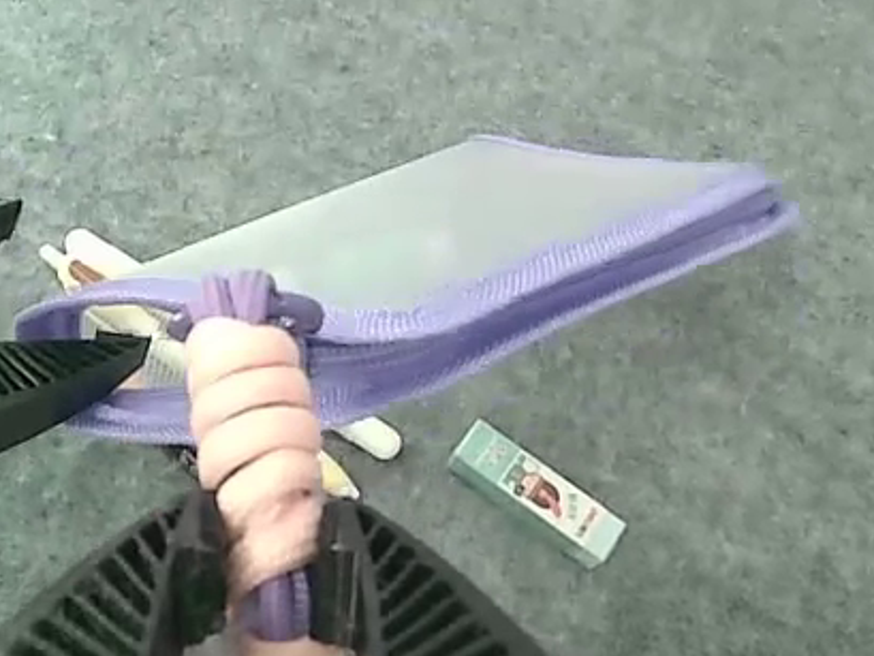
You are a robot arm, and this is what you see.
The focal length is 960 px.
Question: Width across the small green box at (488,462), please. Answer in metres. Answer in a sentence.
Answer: Side to side, the width of the small green box at (488,462) is about 0.021 metres.

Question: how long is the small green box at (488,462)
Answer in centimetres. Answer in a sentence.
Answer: The longest side of the small green box at (488,462) is approximately 5.9 centimetres.

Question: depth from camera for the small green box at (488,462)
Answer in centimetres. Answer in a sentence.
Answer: Along the camera's viewing axis, the small green box at (488,462) is 31.9 centimetres out.

